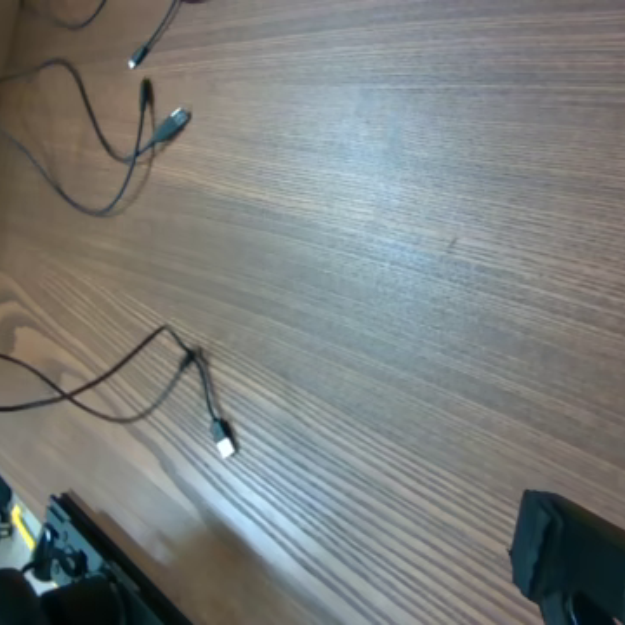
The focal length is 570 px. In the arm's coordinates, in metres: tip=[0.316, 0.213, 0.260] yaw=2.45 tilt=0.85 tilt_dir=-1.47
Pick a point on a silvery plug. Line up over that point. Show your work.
Silvery plug: at (224, 445)
Where the gripper would land: (572, 425)
Error right in the picture ≈ -0.258 m
Error up in the picture ≈ -0.030 m
Picture right, in the arm's axes = (cos(yaw), sin(yaw)) = (cos(2.45), sin(2.45)) = (-0.770, 0.638)
Picture up, in the arm's axes = (-sin(yaw), cos(yaw)) = (-0.638, -0.770)
Move = error right × picture right + error up × picture up = -0.258 × (-0.770, 0.638) + (-0.030) × (-0.638, -0.770) = (0.218, -0.142) m
Goal = tip + move = (0.316, 0.213) + (0.218, -0.142) = (0.534, 0.071) m
Length of the move = √(0.218² + (-0.142)²) = 0.260 m
Already lined up (within 0.02 m)? 0.260 ≥ 0.02, so no
